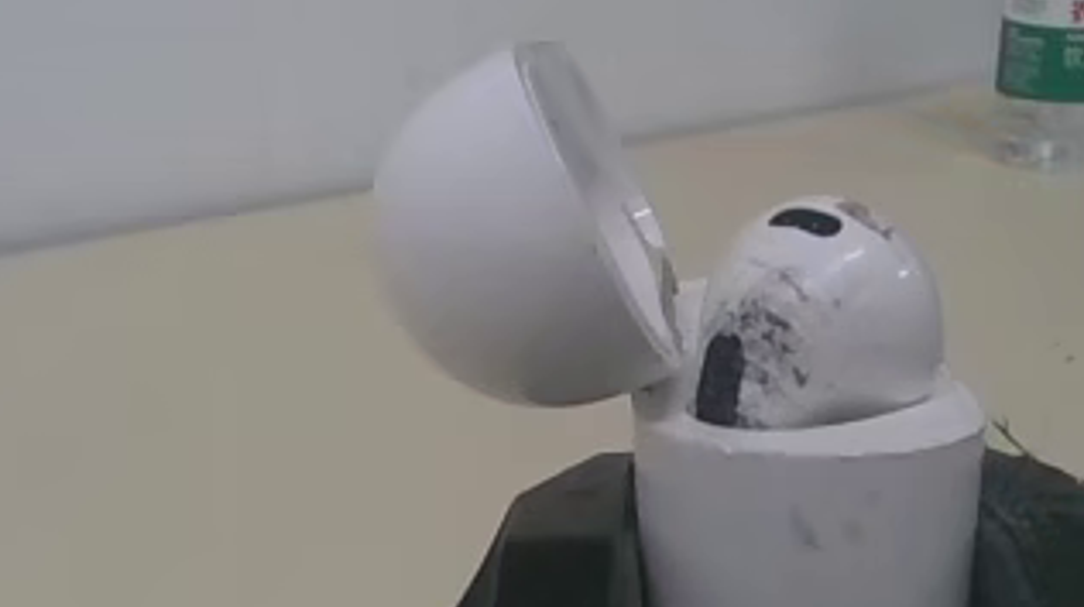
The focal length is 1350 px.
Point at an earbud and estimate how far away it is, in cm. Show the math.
Location: (825, 310)
Opposite edges: (701, 313), (941, 313)
Size in the image = 941 - 701 = 240 px
Actual size ≈ 1.4 cm
Depth = focal length × actual size / size in the image = 1350 × 1.4 / 240 = 7.9 cm
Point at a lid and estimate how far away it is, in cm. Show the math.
Location: (526, 276)
Opposite edges: (444, 88), (586, 399)
Size in the image = √((586 - 444)² + (399 - 88)²) = 342 px
Actual size ≈ 1.9 cm
Depth = focal length × actual size / size in the image = 1350 × 1.9 / 342 = 7.5 cm
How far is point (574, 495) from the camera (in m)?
0.08
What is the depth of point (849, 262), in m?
0.08
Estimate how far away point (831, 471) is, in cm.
7.2
